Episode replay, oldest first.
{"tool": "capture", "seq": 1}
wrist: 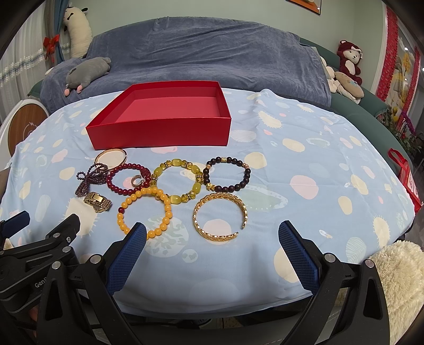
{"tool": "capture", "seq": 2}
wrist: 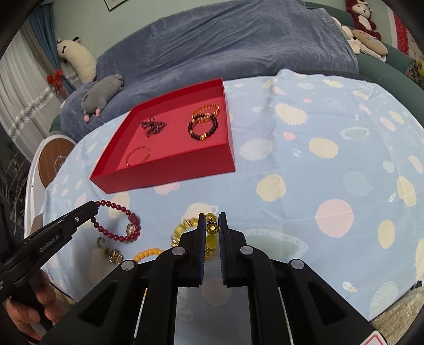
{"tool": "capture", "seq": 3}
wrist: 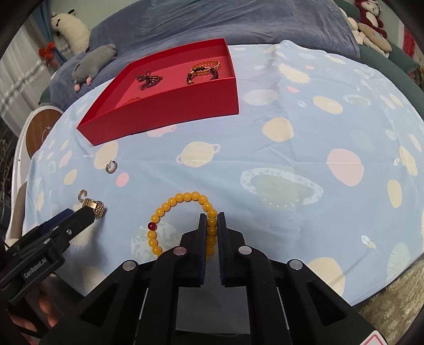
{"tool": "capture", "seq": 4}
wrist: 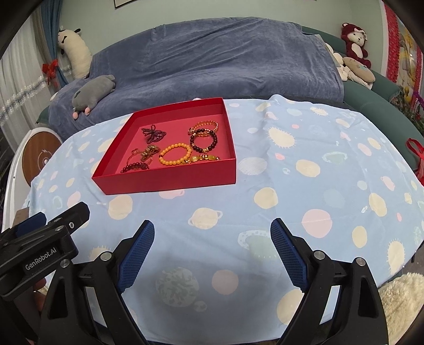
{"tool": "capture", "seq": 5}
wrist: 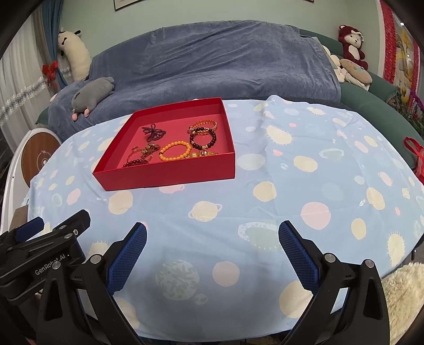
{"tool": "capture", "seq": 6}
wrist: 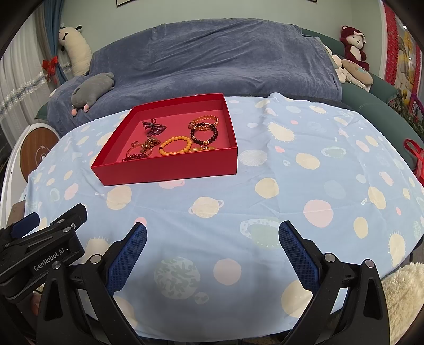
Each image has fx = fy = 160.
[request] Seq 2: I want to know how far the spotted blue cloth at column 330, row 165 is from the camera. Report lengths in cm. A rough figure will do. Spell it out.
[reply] seventeen centimetres
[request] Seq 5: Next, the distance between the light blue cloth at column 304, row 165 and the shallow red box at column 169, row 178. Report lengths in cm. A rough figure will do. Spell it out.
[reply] twenty-three centimetres
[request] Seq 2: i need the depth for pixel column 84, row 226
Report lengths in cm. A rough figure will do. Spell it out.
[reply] twenty-three centimetres
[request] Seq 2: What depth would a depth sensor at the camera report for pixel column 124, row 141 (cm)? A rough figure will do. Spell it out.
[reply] thirty-three centimetres
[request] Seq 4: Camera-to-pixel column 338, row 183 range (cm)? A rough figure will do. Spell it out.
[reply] twenty-two centimetres
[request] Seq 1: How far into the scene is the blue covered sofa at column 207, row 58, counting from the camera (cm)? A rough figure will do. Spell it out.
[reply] one hundred centimetres
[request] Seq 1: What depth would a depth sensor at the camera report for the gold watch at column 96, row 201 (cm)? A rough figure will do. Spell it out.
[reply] sixteen centimetres
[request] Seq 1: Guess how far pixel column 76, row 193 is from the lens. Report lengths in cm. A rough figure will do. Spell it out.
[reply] seventeen centimetres
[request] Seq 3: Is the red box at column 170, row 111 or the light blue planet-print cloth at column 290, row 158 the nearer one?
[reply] the light blue planet-print cloth
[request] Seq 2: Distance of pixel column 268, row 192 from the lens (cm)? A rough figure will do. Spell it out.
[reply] eighteen centimetres
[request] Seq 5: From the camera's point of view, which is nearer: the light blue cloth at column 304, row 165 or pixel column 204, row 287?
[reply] pixel column 204, row 287
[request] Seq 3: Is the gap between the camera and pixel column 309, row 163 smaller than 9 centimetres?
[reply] no
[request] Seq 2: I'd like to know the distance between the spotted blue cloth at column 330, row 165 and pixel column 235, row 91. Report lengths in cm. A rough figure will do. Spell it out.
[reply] twenty-nine centimetres
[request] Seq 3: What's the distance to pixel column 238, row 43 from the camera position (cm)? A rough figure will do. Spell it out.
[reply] sixty-three centimetres
